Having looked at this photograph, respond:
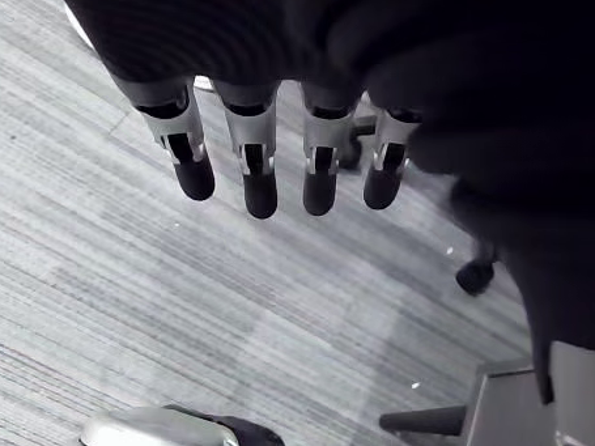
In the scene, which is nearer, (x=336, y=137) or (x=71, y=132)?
(x=336, y=137)

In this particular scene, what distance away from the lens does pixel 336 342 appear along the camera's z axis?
0.65m

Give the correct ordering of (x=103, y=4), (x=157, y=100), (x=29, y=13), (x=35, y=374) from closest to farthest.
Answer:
(x=103, y=4)
(x=157, y=100)
(x=35, y=374)
(x=29, y=13)

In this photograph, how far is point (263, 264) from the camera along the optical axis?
66.5 centimetres

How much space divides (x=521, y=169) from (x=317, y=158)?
0.11 metres

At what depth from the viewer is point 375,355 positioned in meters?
0.65

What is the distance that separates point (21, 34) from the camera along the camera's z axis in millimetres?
703

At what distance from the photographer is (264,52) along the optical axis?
7.3cm

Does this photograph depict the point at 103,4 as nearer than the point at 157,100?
Yes

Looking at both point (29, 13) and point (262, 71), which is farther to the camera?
point (29, 13)

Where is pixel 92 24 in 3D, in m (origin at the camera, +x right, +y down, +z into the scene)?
(-0.034, -0.032, 0.073)

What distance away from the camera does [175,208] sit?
0.66 m

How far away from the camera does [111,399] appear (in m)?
0.54

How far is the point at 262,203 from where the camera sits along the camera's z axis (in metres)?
0.18

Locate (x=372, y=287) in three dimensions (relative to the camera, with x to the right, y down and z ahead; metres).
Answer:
(0.135, 0.118, 0.700)

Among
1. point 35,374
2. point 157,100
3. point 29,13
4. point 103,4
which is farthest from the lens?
point 29,13

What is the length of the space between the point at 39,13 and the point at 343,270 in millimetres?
654

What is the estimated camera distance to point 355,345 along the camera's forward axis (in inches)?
25.62

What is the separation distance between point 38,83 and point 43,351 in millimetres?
413

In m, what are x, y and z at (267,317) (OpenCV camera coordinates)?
(-0.050, 0.154, 0.632)

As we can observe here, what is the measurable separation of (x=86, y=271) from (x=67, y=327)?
82 mm

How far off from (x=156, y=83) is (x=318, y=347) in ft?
1.95

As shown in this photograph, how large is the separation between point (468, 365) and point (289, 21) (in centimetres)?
77.3
